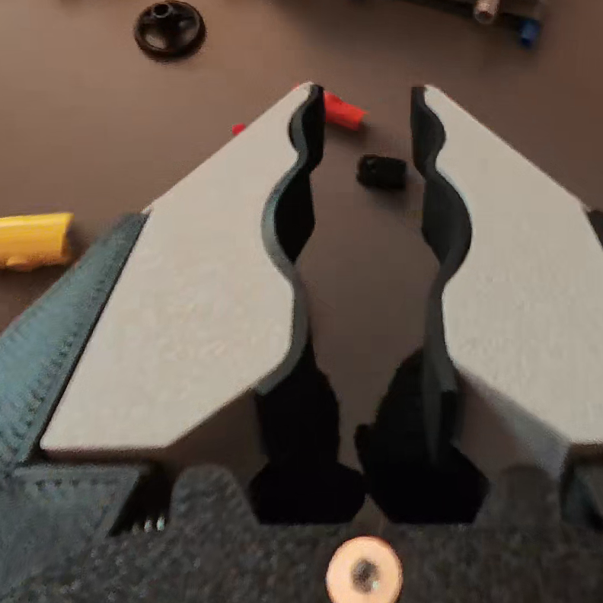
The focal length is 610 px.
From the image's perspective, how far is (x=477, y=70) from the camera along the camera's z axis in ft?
0.63

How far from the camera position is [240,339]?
0.08 m

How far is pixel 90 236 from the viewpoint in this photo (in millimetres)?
191

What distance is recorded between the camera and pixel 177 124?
198 millimetres

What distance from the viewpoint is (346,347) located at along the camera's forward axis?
0.579 feet

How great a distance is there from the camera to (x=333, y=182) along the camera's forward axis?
0.19m

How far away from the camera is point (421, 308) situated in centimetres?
17.7

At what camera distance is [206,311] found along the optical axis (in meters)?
0.08

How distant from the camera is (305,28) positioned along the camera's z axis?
202 mm
